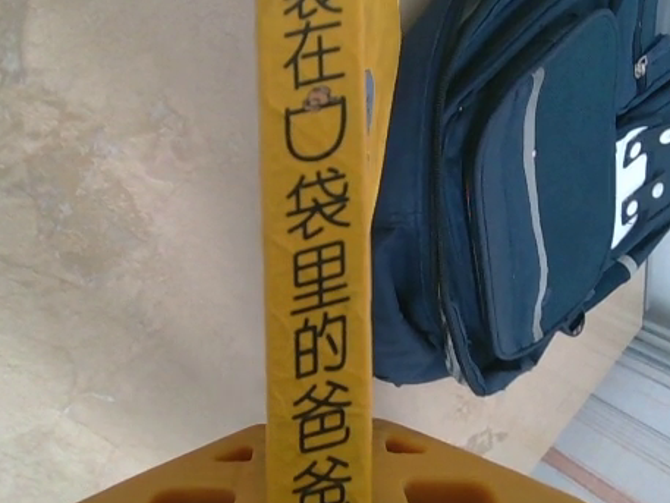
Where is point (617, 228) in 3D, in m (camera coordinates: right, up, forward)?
(0.243, 0.020, 0.500)

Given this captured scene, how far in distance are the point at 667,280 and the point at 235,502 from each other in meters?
0.997

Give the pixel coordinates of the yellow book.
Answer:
(320,186)

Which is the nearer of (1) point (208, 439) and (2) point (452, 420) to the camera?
(1) point (208, 439)

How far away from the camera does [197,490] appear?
0.234ft

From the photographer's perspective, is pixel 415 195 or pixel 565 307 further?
pixel 565 307

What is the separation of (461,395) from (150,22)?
0.446 meters

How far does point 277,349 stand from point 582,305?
50.2cm

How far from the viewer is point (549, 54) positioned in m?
0.326

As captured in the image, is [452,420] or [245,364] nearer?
[245,364]

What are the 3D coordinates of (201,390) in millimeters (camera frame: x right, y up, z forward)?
(-78, -81, 335)

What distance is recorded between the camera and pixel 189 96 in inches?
10.32

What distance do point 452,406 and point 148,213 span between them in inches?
15.27

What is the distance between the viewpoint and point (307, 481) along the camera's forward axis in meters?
0.062

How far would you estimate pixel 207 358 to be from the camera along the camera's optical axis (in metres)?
0.329

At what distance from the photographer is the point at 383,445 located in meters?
0.081

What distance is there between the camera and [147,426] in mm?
317

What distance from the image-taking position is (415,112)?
29.8 cm
